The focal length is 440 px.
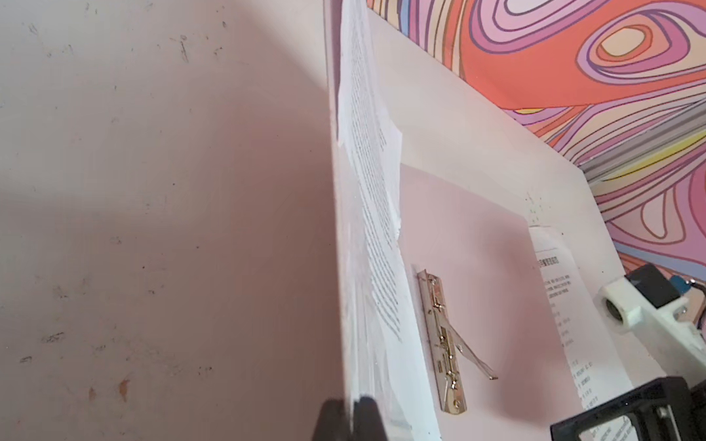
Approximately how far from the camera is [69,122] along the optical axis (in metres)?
0.216

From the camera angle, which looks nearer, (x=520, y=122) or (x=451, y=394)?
(x=451, y=394)

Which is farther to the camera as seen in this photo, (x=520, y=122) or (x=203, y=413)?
(x=520, y=122)

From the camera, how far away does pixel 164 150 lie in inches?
9.79

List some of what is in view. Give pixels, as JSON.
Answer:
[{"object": "files", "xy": [370, 175]}]

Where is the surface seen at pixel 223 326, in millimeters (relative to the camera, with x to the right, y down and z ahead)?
(-68, 51, 235)

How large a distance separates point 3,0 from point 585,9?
0.663m

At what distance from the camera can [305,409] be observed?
0.250m

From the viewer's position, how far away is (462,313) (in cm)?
39.0

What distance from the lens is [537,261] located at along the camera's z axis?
0.543 metres

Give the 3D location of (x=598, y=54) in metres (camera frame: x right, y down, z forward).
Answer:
(0.379, -0.243, 0.675)

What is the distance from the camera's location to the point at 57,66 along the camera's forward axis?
22.3cm

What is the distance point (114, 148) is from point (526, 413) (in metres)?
0.374

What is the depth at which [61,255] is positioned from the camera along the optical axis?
0.193m

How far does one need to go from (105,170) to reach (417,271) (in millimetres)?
241

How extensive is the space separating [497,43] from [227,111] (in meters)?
0.486

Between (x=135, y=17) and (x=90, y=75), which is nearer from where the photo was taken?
(x=90, y=75)

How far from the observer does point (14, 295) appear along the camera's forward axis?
0.580ft
